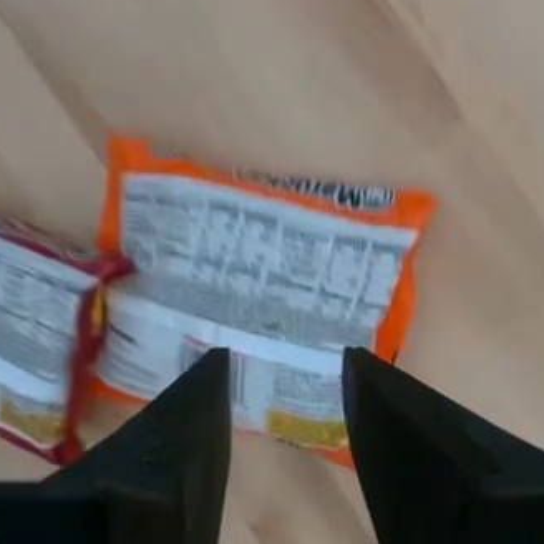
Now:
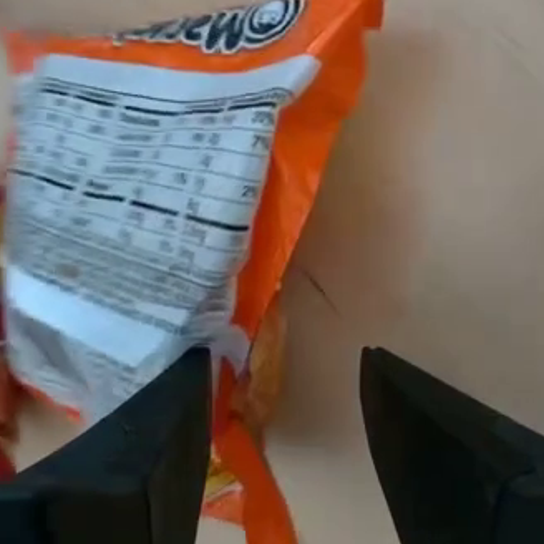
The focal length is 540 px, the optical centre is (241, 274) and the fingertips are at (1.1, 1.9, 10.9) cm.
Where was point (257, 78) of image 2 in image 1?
[383, 233]
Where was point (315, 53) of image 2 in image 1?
[417, 228]
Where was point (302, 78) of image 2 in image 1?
[413, 241]
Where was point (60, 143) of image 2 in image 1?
[240, 245]
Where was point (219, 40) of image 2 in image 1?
[346, 202]
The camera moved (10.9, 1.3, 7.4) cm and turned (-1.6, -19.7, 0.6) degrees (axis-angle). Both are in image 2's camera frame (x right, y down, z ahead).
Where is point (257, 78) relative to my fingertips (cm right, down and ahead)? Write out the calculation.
Same point in image 1: (383, 233)
Lens distortion: small
Without the rotation = (383, 233) rotated by (1.6, 19.7, -0.6) degrees = (611, 206)
Shift in x = 611 - 257 = 354 px
Pixels from centre = 611 - 241 = 370 px
Depth = (focal length × move right - pixels from centre × move ahead) / shift = (540 × 10.9 - 370 × 7.4) / 354 = (5886 - 2738) / 354 = 3148 / 354 = 8.9 cm
Right of the camera = (x - centre x) × depth / focal length = (257 - 241) × 8.9 / 540 = 0.3 cm
Down from the camera = (y - centre y) × depth / focal length = (78 - 274) × 8.9 / 540 = -3.2 cm
Offset = (right, down, depth) - fingertips = (0.3, -3.2, 8.9) - (1.1, 1.9, 10.9) = (-0.8, -5.1, -2.0) cm
Would closing now pinch that exact spot? no
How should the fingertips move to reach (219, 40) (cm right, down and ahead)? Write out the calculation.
Same point in image 1: (346, 202)
Lens distortion: small
Without the rotation = (346, 202) rotated by (1.6, 19.7, -0.6) degrees = (562, 173)
Shift in x = 562 - 219 = 343 px
Pixels from centre = 562 - 241 = 321 px
Depth = (focal length × move right - pixels from centre × move ahead) / shift = (540 × 10.9 - 321 × 7.4) / 343 = (5886 - 2375.4) / 343 = 3510.6 / 343 = 10.2 cm
Right of the camera = (x - centre x) × depth / focal length = (219 - 241) × 10.2 / 540 = -0.4 cm
Down from the camera = (y - centre y) × depth / focal length = (40 - 274) × 10.2 / 540 = -4.4 cm
Offset = (right, down, depth) - fingertips = (-0.4, -4.4, 10.2) - (1.1, 1.9, 10.9) = (-1.5, -6.3, -0.7) cm
Would closing now pinch that exact spot? no
